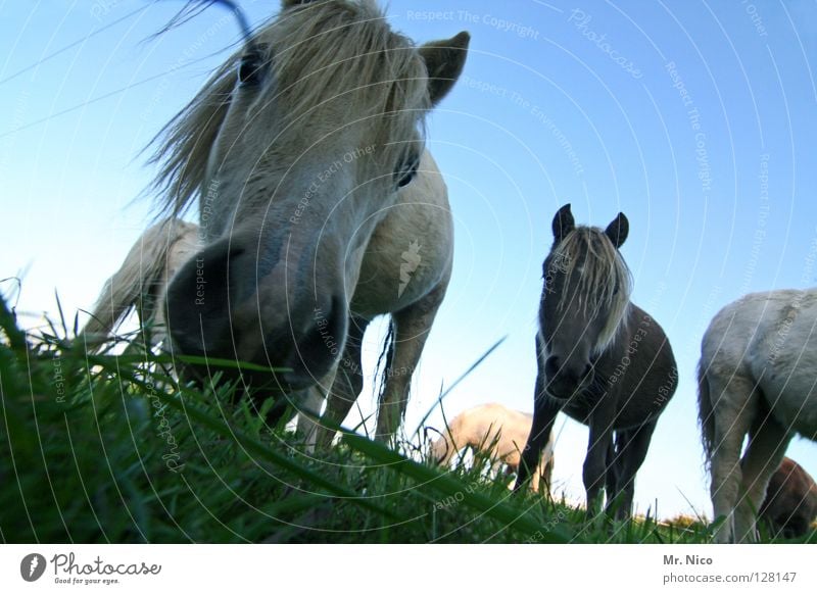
Q: How far is the horse in background at 597,360 from where the picture was taken?
A: 3.50 meters
Q: How wide does the horse in background at 597,360 measure?
A: 0.48 meters
